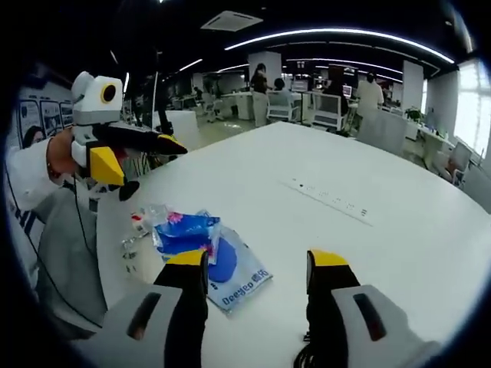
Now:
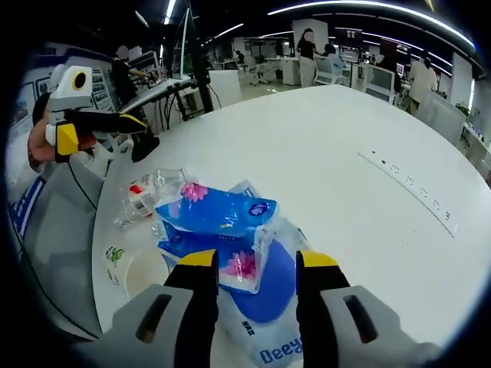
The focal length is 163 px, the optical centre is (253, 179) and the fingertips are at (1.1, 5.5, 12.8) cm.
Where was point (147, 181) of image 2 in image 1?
[144, 212]
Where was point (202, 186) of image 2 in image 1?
[179, 213]
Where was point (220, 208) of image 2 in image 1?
[191, 224]
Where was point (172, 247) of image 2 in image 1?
[165, 250]
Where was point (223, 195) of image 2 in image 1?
[192, 217]
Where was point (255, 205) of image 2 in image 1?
[209, 220]
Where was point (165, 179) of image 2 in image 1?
[155, 211]
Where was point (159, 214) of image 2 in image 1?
[157, 229]
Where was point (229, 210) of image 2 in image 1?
[196, 225]
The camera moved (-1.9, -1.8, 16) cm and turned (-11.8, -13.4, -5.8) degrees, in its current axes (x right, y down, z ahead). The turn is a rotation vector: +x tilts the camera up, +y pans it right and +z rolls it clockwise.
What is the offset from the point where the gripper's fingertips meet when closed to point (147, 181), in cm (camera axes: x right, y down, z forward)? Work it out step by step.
Match in image 1: (144, 212)
Lens distortion: too large to triangulate
Depth ≈ 20.6 cm
Right of the camera ≈ -15.9 cm
Down from the camera ≈ 0.3 cm
From the fingertips = (right, down, depth) − fingertips = (-15.9, 0.3, 20.6) − (1.1, 5.5, 12.8) = (-17.0, -5.2, 7.8) cm
Would the fingertips close on that exact spot? no
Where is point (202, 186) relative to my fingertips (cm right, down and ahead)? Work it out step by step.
Match in image 1: (179, 213)
Lens distortion: too large to triangulate
Depth ≈ 20.8 cm
Right of the camera ≈ -6.7 cm
Down from the camera ≈ 1.0 cm
From the fingertips = (right, down, depth) − fingertips = (-6.7, 1.0, 20.8) − (1.1, 5.5, 12.8) = (-7.8, -4.5, 8.0) cm
Would the fingertips close on that exact spot? no
